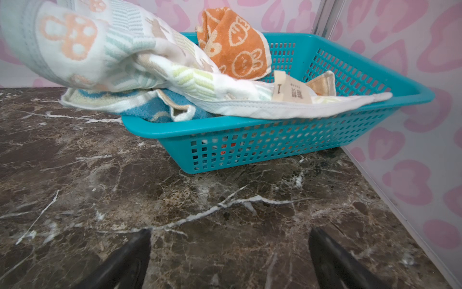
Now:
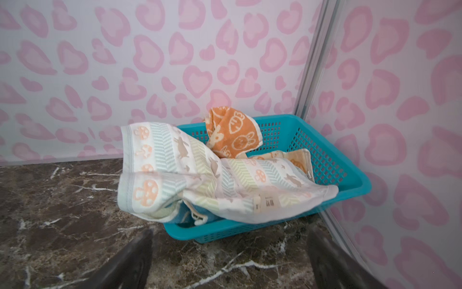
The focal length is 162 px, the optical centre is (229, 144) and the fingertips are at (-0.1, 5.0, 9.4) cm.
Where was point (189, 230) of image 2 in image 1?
[164, 125]
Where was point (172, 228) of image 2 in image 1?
[135, 123]
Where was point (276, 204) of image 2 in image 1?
[305, 98]
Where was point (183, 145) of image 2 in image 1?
[160, 29]
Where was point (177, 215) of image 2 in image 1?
[145, 106]
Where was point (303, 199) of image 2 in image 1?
[343, 99]
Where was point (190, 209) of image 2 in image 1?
[167, 105]
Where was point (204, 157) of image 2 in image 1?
[193, 55]
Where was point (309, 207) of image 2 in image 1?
[354, 106]
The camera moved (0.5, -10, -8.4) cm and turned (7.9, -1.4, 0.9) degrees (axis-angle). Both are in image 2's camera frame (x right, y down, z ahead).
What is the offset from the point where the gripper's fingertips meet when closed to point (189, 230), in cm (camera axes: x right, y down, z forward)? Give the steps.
Same point in image 1: (164, 125)
Lens distortion: small, but non-square pixels can throw off triangulation
Estimated depth ~ 21.1 cm
Right of the camera ~ -5.3 cm
Down from the camera ~ 10.4 cm
Offset = (right, down, depth) - fingertips = (-5.3, 10.4, 21.1) - (-0.1, 5.0, 9.4) = (-5.2, 5.4, 11.7) cm
Between the fingers? no
